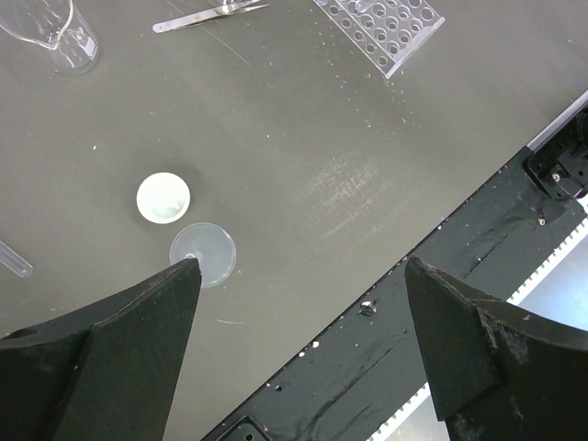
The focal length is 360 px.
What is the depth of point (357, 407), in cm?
36.7
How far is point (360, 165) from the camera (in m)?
0.389
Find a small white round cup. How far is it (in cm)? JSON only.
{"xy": [163, 193], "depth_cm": 32.1}
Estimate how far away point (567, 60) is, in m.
0.442
